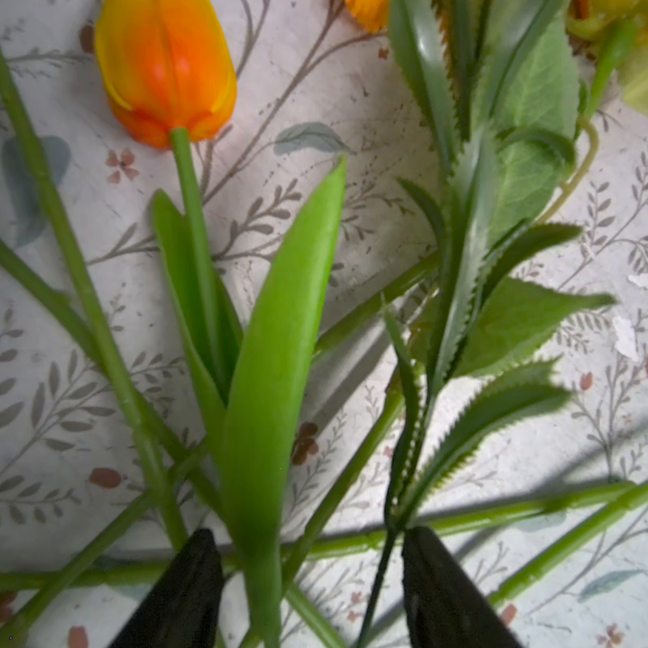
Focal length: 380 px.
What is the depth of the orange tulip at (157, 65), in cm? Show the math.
Actual size ≈ 3.4 cm
Endpoints: (103, 80), (227, 46)
Size in pixels = sqrt((227 - 103)^2 + (80 - 46)^2) = 129 px
Distance from the camera = focal length * actual size / size in pixels = 380 * 3.4 / 129 = 10.0 cm
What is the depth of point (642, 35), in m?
0.121
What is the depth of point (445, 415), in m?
0.136
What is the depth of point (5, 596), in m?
0.117
